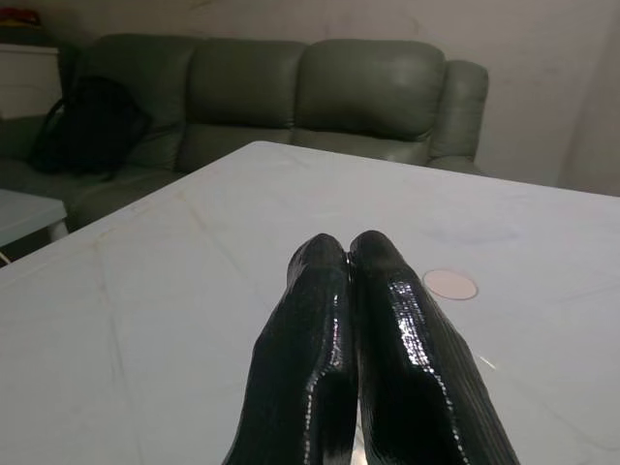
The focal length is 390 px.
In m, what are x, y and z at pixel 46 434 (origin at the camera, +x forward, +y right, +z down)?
(0.194, -0.128, 0.101)

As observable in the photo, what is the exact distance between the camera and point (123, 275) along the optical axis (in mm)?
323

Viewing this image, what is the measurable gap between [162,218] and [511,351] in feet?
1.15

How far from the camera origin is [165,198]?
486 millimetres

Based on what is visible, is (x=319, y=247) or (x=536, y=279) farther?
(x=536, y=279)

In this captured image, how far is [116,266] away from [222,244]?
3.70 inches

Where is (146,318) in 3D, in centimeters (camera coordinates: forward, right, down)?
(27.6, -11.3, 6.3)

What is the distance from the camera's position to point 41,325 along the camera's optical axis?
26.3 cm

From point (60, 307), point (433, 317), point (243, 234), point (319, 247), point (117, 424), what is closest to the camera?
point (433, 317)

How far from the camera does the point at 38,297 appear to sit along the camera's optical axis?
29.0 cm

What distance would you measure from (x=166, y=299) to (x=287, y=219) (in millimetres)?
184

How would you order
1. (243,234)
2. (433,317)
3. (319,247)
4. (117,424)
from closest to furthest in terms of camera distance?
1. (433,317)
2. (319,247)
3. (117,424)
4. (243,234)

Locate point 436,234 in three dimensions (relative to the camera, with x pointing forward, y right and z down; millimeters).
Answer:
(435, 140, 8)

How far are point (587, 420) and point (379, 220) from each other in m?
0.28

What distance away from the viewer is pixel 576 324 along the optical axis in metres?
0.30

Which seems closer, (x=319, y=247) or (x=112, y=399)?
(x=319, y=247)

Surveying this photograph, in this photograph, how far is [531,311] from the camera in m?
0.31

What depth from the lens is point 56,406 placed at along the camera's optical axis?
209 mm

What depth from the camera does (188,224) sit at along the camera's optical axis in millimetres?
420

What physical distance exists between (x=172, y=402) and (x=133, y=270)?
0.15 meters

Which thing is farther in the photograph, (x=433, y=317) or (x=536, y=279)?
(x=536, y=279)

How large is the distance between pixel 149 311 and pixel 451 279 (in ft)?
0.82

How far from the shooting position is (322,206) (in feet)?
1.61
